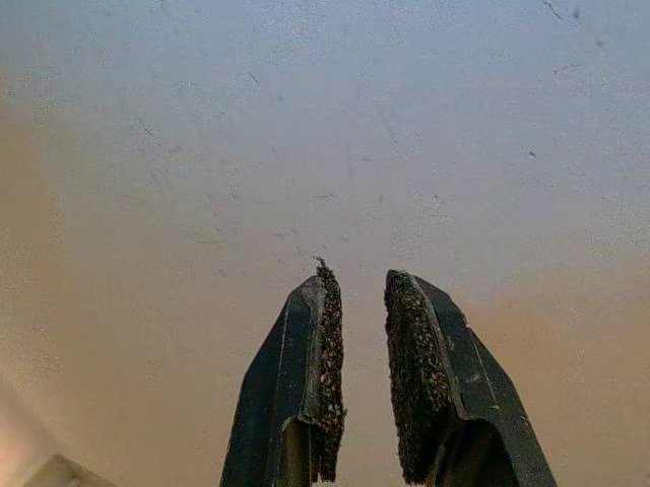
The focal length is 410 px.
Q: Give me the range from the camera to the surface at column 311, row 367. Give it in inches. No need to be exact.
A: 3 inches
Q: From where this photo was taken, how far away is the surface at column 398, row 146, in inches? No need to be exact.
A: 8 inches
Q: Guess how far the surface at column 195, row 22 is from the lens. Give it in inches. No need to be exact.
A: 9 inches
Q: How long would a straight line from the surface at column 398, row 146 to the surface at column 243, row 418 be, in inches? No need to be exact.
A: 7 inches
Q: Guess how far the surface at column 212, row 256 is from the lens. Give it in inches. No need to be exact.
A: 13 inches
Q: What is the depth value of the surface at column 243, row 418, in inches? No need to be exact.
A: 3 inches
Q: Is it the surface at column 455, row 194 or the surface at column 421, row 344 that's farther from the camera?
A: the surface at column 455, row 194
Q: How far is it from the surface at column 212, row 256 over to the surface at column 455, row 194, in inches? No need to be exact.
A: 8 inches
